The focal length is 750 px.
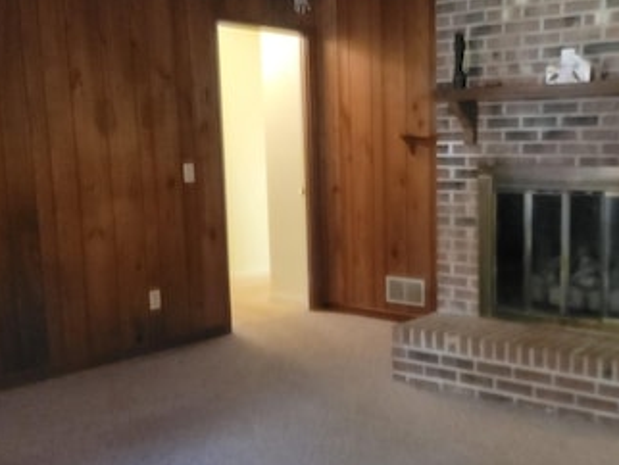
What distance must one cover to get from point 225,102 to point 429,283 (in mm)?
3021

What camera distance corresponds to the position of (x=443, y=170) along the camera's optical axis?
13.4 feet

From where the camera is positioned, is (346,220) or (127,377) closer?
(127,377)

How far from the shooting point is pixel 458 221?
4036 mm

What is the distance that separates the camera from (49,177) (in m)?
4.17

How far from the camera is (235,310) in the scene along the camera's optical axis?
5.77 m

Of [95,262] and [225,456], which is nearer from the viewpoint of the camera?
[225,456]

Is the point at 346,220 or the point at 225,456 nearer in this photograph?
the point at 225,456

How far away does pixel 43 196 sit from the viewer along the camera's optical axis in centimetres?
415

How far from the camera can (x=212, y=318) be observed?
16.3 ft

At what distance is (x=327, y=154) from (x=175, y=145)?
4.04ft

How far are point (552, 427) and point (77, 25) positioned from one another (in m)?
3.19

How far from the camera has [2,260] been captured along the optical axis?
13.2 ft

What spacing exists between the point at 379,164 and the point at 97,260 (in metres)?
1.97

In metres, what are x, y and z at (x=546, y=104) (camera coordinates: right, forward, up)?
(1.19, 3.66, 0.64)

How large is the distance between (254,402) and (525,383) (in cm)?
131

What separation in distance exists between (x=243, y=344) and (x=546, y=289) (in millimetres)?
1978

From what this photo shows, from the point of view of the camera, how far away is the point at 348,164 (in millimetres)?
5374

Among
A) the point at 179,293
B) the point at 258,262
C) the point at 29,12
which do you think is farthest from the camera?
the point at 258,262

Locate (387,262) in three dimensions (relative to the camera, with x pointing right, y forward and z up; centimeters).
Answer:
(55, 525, -21)

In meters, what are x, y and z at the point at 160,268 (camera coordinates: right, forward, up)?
(-0.89, 4.67, -0.22)

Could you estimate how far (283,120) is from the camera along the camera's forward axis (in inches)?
225

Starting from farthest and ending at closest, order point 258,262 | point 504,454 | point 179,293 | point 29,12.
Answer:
point 258,262
point 179,293
point 29,12
point 504,454
